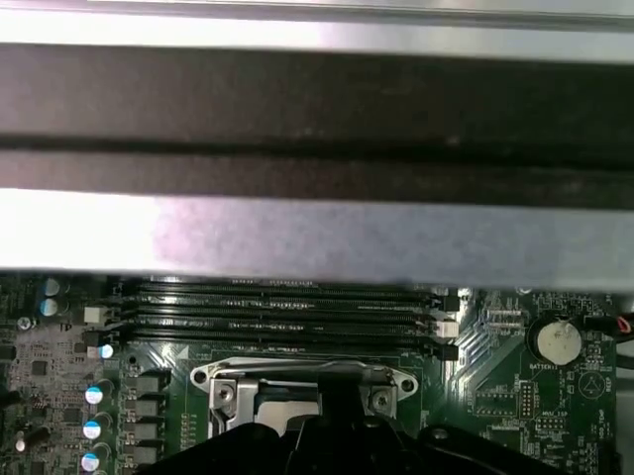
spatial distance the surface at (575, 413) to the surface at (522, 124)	200 mm
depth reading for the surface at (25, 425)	177 mm
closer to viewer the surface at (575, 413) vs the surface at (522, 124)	the surface at (522, 124)
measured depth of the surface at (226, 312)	178 mm
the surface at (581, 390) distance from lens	178 mm
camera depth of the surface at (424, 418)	177 mm
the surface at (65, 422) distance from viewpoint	177 mm
